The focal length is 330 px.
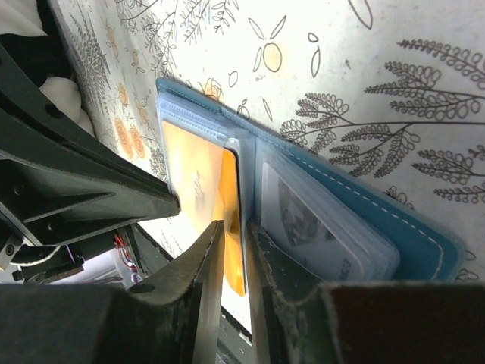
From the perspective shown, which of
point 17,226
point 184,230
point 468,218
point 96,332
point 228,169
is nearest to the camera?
point 96,332

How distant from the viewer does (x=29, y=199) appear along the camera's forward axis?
170mm

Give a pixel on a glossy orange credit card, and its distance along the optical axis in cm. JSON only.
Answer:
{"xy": [204, 182], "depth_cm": 15.3}

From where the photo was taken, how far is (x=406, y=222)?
8.7 cm

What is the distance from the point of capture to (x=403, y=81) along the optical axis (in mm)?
75

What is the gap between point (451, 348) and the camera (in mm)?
29

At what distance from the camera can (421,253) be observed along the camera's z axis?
0.280 feet

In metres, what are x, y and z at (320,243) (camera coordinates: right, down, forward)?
(0.024, 0.019, 0.101)

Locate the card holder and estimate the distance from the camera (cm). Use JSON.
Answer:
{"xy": [367, 199], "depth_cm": 9.5}

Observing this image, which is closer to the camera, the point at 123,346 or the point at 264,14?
the point at 123,346

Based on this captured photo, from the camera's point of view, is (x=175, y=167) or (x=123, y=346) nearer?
(x=123, y=346)

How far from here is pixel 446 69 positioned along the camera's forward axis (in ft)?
0.222

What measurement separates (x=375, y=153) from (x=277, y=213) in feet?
0.143

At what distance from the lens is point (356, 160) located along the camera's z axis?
0.310 feet

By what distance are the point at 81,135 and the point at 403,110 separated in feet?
0.499

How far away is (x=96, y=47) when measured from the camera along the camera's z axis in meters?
0.275

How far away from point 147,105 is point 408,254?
18.6 cm

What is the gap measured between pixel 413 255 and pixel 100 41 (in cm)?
26.6

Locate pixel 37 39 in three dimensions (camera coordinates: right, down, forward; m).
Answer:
(-0.220, -0.152, 0.345)
